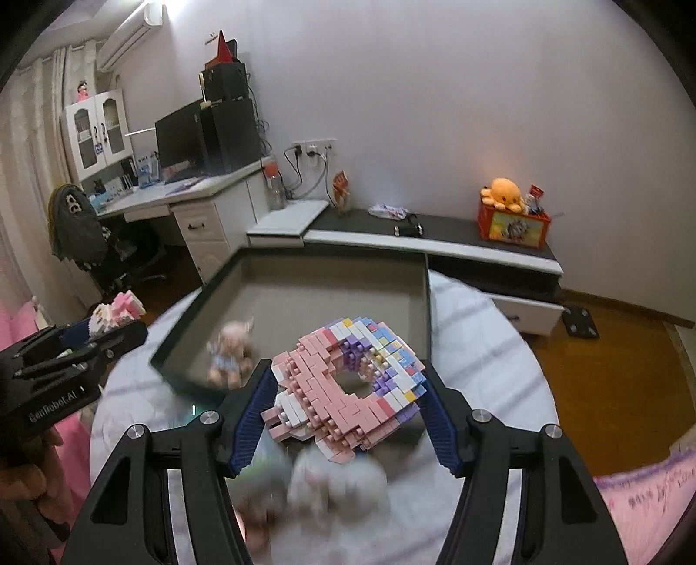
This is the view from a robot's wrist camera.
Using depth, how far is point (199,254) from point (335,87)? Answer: 42.5 inches
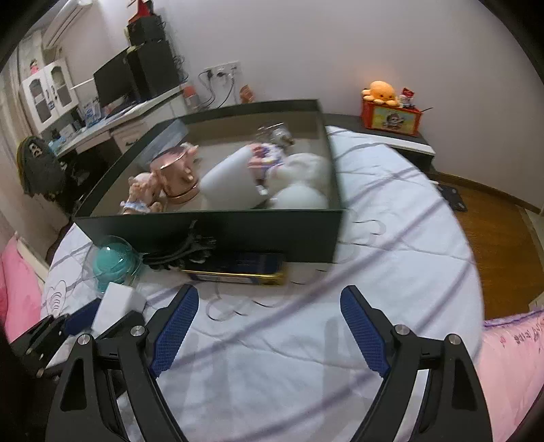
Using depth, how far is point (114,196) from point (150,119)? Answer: 37.2 inches
